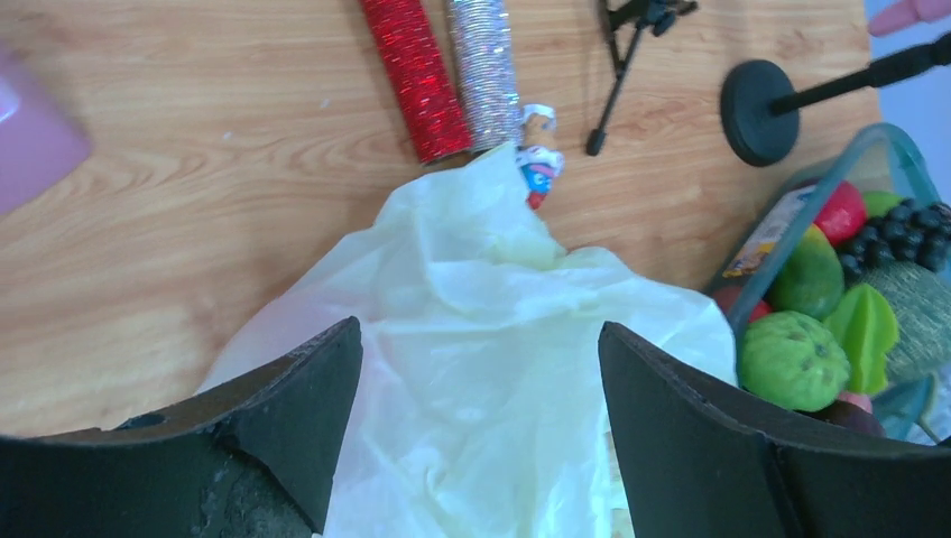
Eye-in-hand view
<question>From the camera's own point of view, is the pink metronome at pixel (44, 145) toward its right or left?</question>
<answer>Left.</answer>
<question>From the camera's view, would pushing the red glitter tube on its right side make it slide toward the pink metronome?</question>
<answer>Yes.</answer>
<question>When the gripper slides sideways to push the red glitter tube, which side of the gripper trails, right or left, from the camera's view?</question>
<answer>Right.</answer>
